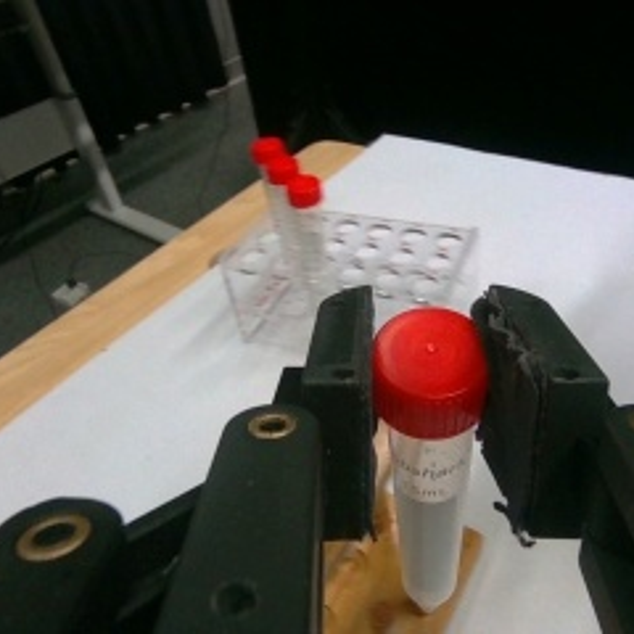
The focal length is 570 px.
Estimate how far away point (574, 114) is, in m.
0.947
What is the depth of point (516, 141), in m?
1.077
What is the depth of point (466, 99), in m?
1.127
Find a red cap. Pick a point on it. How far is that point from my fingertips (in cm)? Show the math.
Where the fingertips would meet: at (427, 350), depth ≈ 11.2 cm
Red cap: at (431, 365), depth ≈ 9.1 cm
Forward = object depth - fingertip depth = 9.1 - 11.2 = -2.1 cm
Right of the fingertips ≈ -0.1 cm
Down from the fingertips ≈ 0.1 cm
Straight-line distance = √(forward² + right² + down²) = √((-2.1)² + (-0.1)² + 0.1²) = 2.1 cm
